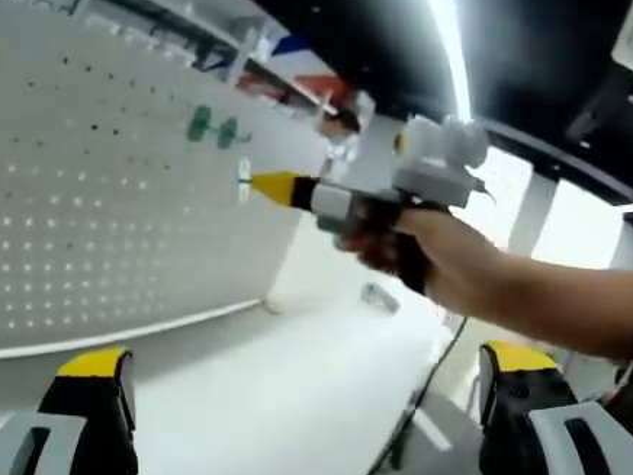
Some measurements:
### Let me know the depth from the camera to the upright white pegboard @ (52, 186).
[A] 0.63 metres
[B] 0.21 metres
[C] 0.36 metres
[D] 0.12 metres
B

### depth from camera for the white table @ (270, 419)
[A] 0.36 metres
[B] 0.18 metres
A

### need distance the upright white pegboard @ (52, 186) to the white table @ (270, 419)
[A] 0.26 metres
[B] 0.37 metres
B

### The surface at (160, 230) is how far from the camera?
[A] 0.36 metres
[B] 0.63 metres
A

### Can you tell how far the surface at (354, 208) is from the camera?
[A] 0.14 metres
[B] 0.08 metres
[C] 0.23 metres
C

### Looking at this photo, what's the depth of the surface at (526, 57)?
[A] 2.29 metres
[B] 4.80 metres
A

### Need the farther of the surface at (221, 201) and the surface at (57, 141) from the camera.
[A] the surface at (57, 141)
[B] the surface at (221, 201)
B

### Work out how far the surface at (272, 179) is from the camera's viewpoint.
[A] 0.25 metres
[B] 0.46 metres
A

